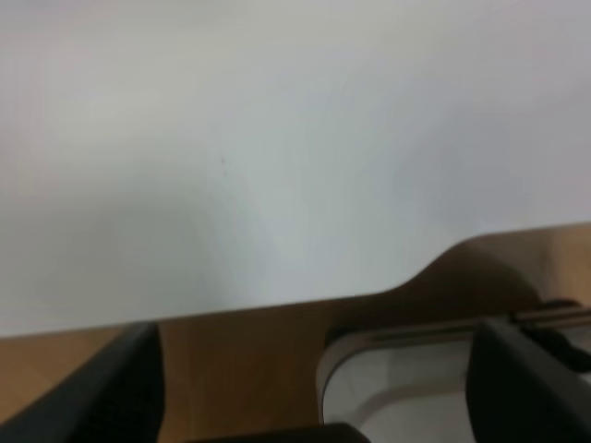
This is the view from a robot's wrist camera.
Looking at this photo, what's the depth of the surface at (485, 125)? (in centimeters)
28.0 cm.

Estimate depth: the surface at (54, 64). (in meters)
0.277 m.

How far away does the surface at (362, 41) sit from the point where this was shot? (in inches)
11.1 in.

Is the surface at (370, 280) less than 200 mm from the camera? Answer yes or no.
No.

